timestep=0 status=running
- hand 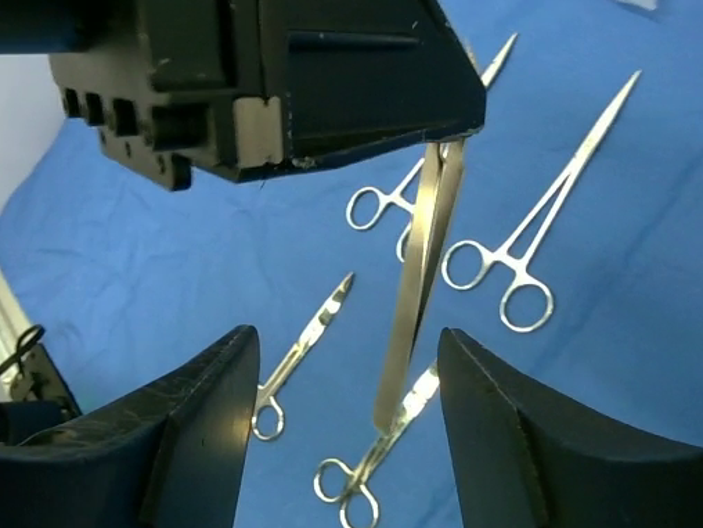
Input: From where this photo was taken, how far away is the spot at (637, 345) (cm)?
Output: 27.7 centimeters
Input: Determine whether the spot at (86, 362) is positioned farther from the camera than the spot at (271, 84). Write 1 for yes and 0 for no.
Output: 1
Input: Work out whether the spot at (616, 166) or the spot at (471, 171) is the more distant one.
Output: The spot at (471, 171)
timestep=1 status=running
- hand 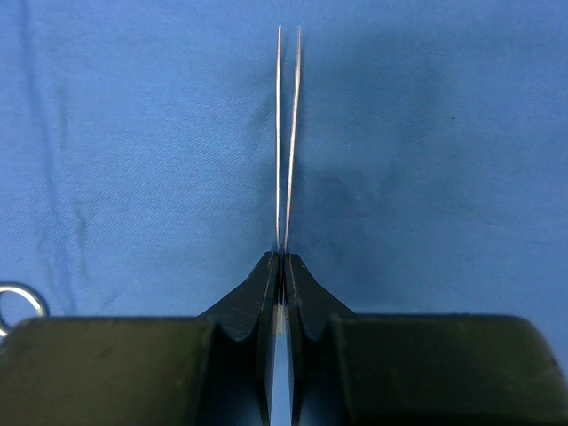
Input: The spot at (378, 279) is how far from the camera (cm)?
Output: 15.8 centimeters
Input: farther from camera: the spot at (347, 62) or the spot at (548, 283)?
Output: The spot at (548, 283)
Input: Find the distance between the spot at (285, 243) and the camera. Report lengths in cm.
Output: 15.1 centimeters
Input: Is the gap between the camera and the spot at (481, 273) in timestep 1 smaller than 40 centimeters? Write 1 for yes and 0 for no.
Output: 1
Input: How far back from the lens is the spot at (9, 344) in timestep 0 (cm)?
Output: 59.4 centimeters
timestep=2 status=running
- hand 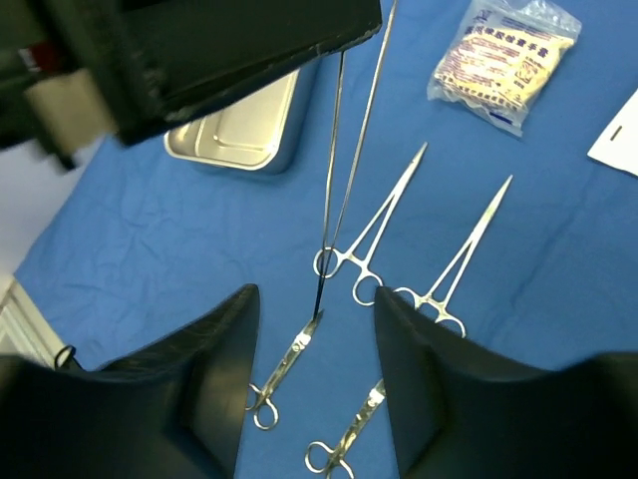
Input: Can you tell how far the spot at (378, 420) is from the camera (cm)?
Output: 34.4 centimeters
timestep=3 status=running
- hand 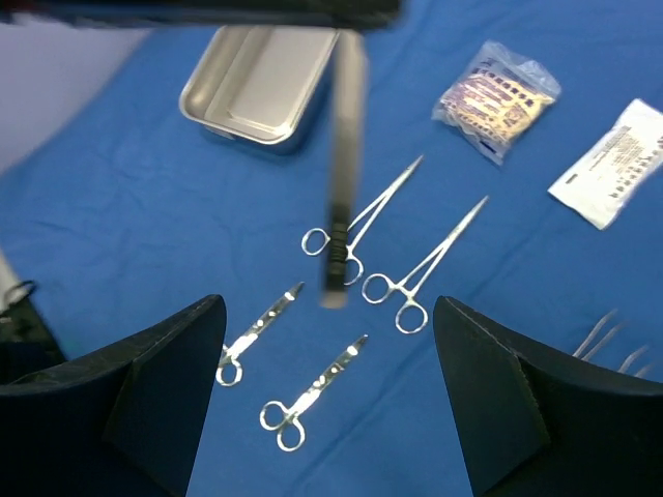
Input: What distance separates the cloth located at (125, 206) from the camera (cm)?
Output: 51.9 centimeters
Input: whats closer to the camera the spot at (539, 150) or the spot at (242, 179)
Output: The spot at (539, 150)
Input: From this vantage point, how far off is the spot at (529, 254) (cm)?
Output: 38.2 centimeters
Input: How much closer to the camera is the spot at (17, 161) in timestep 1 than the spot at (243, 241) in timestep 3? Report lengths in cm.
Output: 32.1 centimeters
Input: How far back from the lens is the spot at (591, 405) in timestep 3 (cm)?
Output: 5.7 centimeters
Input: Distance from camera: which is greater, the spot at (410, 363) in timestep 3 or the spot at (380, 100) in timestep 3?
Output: The spot at (380, 100) in timestep 3
